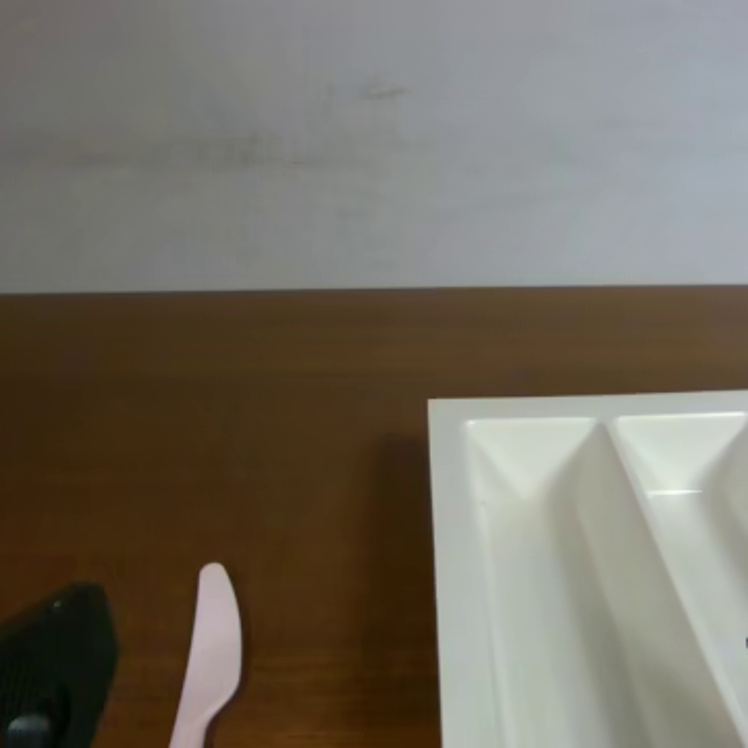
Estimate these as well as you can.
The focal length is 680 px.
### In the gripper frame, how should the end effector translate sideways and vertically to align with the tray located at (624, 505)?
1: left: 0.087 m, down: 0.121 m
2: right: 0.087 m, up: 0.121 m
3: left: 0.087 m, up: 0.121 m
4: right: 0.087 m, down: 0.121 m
4

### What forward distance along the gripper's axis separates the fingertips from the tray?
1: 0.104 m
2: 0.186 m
2

